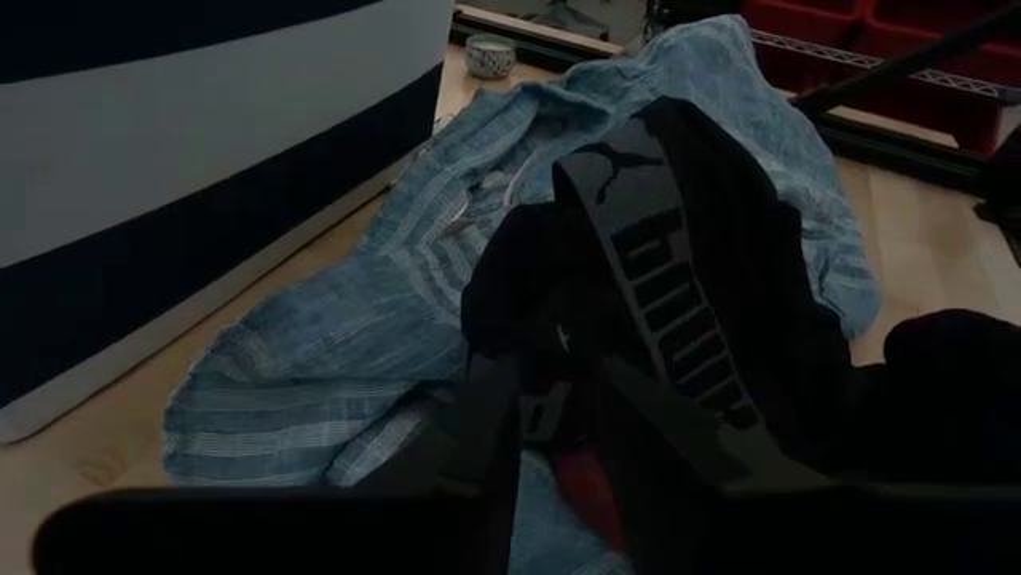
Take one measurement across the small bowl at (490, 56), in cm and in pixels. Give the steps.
Physical span ≈ 5.8 cm
Opposite edges: (466, 56), (516, 56)
Span in pixels = 516 − 466 = 50 px
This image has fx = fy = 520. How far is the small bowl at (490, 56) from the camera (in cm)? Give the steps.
Distance = focal length × physical span ÷ span in pixels = 520 × 5.8 ÷ 50 = 60.3 cm
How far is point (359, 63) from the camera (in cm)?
28.8
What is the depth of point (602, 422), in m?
0.100
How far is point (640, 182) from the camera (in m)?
0.149
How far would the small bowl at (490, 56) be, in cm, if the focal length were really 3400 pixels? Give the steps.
Distance = focal length × physical span ÷ span in pixels = 3400 × 5.8 ÷ 50 = 394.4 cm
